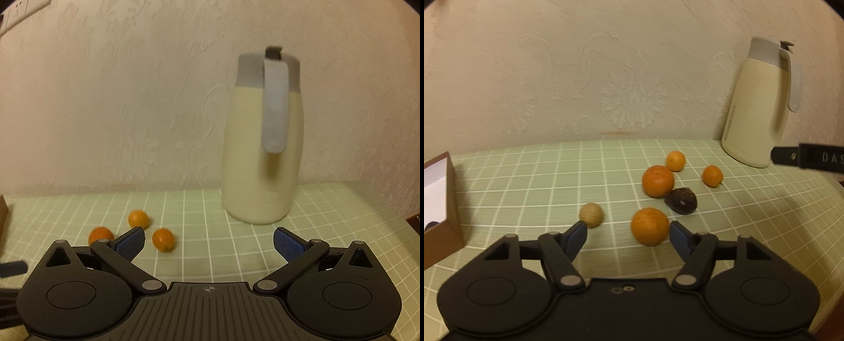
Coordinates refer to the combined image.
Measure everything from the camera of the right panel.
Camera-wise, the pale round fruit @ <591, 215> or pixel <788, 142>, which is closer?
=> The pale round fruit @ <591, 215>.
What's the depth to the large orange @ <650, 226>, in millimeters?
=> Around 180 mm.
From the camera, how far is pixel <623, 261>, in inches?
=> Around 7.1 in.
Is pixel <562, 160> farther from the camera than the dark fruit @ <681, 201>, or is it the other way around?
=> Pixel <562, 160>.
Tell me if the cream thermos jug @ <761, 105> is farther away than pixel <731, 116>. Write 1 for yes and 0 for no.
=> 0
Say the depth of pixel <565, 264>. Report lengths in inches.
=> Around 2.7 in.
